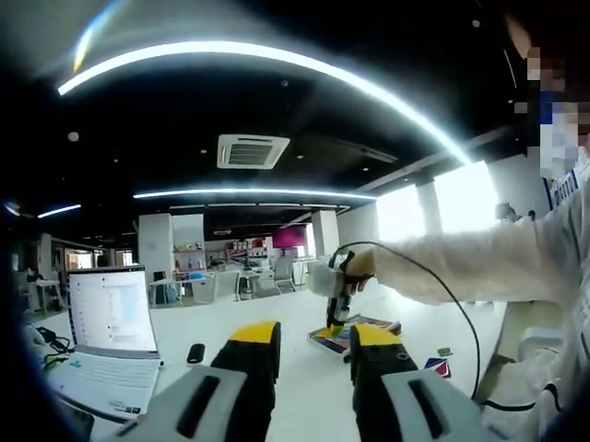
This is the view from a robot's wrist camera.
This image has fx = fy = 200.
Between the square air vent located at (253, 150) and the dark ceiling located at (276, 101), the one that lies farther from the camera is the square air vent.
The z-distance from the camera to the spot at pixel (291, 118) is 217 cm.
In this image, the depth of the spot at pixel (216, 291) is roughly 184 cm.
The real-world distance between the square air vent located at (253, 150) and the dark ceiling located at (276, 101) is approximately 73 cm.
